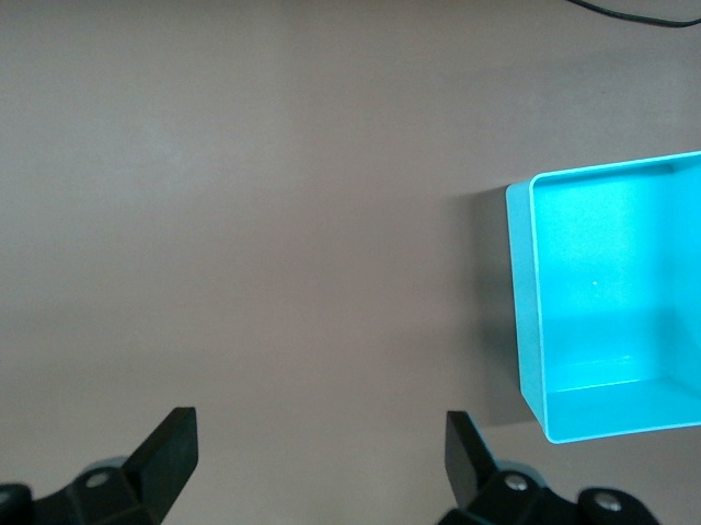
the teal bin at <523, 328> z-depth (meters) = 0.558
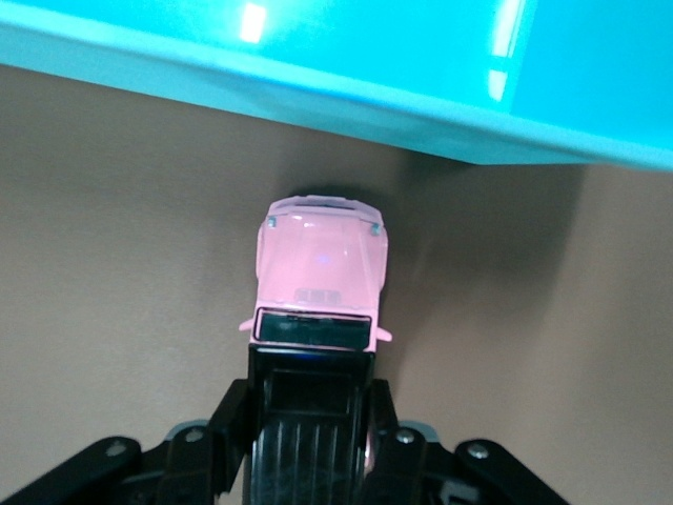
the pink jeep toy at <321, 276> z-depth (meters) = 0.144
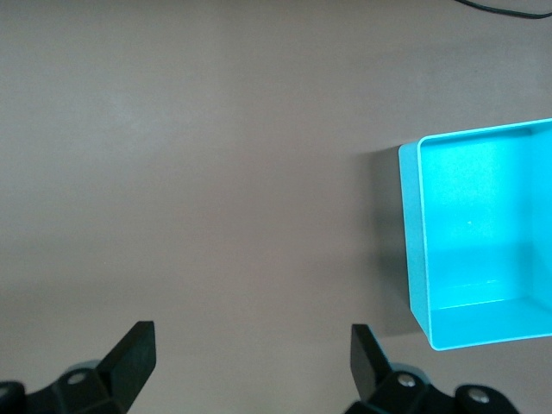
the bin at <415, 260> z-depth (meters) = 0.533
